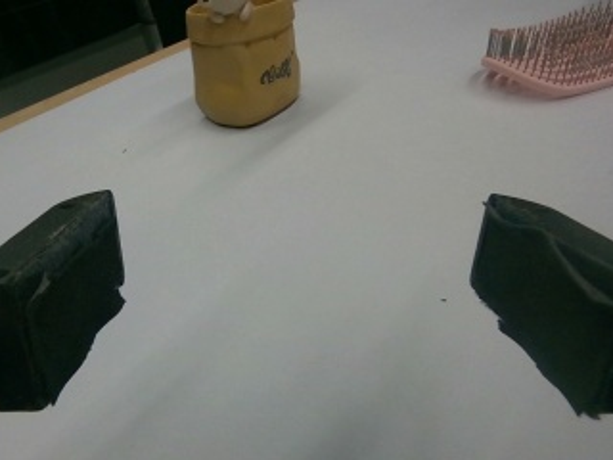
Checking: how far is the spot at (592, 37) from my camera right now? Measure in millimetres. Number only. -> 329
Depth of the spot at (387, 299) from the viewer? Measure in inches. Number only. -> 7.1
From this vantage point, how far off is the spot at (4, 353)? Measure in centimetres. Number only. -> 6.3
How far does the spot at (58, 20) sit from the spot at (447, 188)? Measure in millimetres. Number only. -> 1801
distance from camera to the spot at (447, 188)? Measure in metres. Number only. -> 0.234
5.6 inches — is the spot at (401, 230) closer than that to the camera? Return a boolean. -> False
